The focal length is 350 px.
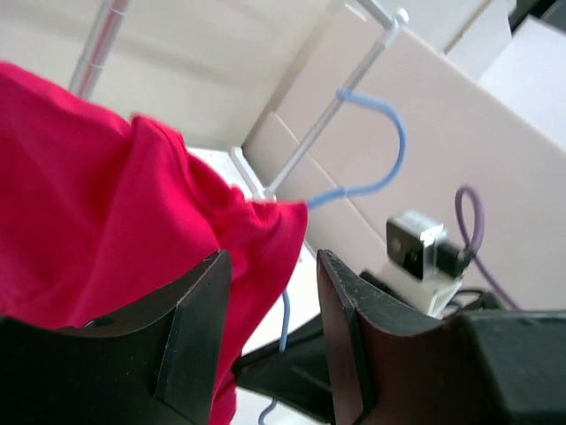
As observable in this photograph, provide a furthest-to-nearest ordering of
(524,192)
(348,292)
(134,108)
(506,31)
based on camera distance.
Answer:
(506,31)
(134,108)
(524,192)
(348,292)

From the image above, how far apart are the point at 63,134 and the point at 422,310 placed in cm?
24.2

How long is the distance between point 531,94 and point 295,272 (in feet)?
5.198

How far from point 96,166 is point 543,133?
74.8cm

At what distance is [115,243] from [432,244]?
0.202m

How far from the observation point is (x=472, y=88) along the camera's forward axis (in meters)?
0.697

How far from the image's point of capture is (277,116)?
997 mm

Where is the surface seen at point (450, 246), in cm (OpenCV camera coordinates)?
(11.6, 2.0, 24.1)

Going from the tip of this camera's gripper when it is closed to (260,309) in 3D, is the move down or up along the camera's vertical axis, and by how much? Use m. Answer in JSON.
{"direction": "down", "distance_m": 0.038}

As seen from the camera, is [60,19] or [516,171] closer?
[60,19]

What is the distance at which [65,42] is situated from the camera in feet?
1.838

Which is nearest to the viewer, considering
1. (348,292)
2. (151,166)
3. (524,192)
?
(348,292)

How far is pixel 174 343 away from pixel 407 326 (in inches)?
1.98

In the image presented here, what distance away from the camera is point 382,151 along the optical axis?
32.26 inches

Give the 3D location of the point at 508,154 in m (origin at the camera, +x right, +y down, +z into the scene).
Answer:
(0.433, -0.122, 0.667)

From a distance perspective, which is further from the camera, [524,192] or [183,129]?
[183,129]

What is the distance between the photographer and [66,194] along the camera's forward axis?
0.178m

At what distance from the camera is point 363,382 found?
0.066m

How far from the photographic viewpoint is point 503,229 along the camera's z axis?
2.231 feet

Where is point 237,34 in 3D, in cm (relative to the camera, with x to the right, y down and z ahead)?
(-10.5, -40.0, 75.0)

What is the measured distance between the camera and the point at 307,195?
0.953 meters

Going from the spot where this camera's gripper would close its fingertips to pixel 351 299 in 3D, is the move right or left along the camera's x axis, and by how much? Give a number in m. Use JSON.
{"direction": "right", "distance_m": 0.023}

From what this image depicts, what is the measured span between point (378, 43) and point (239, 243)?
0.616 metres

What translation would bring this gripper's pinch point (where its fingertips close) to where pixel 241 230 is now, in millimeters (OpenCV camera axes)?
(-17, -9, 34)

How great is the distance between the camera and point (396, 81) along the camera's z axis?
31.03 inches

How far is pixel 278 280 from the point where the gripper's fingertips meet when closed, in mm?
56

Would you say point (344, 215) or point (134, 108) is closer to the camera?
point (134, 108)
